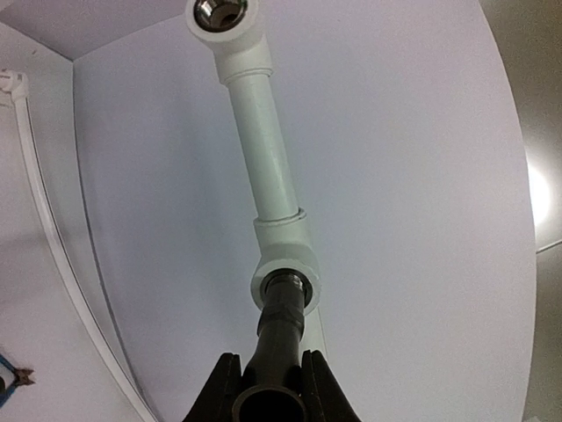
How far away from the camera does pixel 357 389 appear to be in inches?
20.76

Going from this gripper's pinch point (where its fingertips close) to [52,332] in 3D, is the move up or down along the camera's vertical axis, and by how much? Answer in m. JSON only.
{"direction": "down", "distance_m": 0.133}

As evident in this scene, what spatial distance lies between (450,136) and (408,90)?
0.391ft

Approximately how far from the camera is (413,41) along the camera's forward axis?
1.584 feet

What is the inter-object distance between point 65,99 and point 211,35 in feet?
1.78

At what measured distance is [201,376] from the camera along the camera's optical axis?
543 mm

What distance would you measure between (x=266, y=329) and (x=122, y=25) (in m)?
0.63

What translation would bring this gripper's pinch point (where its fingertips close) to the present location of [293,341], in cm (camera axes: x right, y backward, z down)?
(0.7, -0.2, -0.8)

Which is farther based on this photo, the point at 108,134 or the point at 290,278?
the point at 108,134

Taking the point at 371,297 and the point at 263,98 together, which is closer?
the point at 263,98

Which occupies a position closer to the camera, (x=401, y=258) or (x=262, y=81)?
(x=262, y=81)

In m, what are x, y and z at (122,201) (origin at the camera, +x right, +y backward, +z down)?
(-0.291, -0.528, -0.019)

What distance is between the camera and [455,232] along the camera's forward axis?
0.50 meters

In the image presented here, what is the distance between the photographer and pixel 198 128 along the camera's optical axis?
0.51 meters

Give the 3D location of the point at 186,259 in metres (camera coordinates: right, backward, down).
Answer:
(-0.160, -0.529, 0.088)

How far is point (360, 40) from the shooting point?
488 millimetres

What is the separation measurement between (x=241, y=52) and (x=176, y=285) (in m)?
0.48

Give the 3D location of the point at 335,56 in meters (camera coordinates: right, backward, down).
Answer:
(0.110, -0.493, -0.282)

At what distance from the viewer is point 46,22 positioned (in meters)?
0.36

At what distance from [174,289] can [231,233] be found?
0.16m

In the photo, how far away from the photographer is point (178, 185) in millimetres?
521

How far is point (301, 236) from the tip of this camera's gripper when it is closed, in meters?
0.09

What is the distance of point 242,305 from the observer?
20.82 inches

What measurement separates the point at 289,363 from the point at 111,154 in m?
0.57

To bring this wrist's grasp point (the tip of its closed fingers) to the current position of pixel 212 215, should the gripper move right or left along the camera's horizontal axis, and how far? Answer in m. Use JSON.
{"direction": "left", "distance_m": 0.109}
